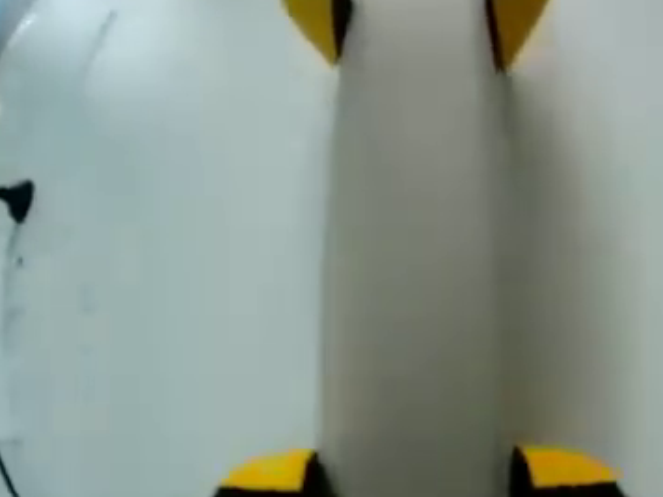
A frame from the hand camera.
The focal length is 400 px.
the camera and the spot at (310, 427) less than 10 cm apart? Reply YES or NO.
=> NO
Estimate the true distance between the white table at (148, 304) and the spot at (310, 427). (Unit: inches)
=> 3.9 in
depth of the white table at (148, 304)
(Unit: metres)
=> 0.175 m
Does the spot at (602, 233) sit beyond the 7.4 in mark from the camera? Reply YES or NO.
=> NO
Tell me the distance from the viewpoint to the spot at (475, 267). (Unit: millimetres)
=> 97 mm
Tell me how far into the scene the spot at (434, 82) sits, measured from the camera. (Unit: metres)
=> 0.114 m
